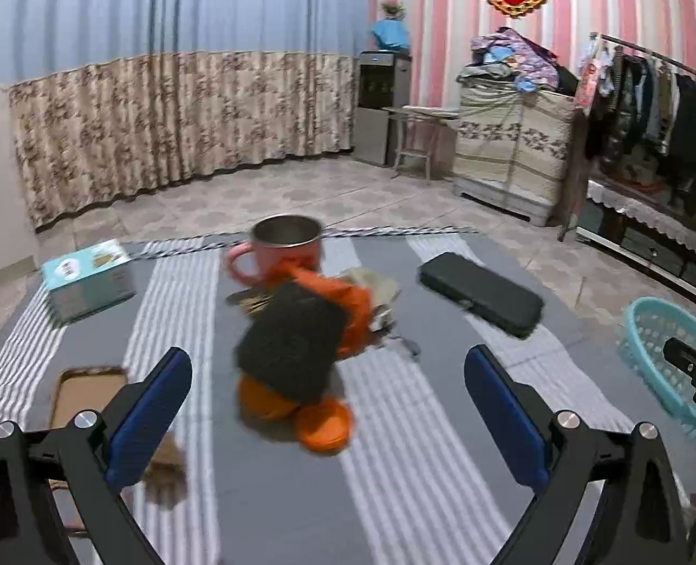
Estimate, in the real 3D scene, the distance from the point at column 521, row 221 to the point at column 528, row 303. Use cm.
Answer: Around 187.4 cm
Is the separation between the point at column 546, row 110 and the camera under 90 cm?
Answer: No
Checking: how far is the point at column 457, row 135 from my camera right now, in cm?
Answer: Around 204.7 cm
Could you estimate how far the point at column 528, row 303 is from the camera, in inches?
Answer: Around 13.7 in
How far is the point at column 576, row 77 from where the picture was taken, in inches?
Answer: Around 59.9 in
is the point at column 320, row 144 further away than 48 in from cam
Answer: Yes
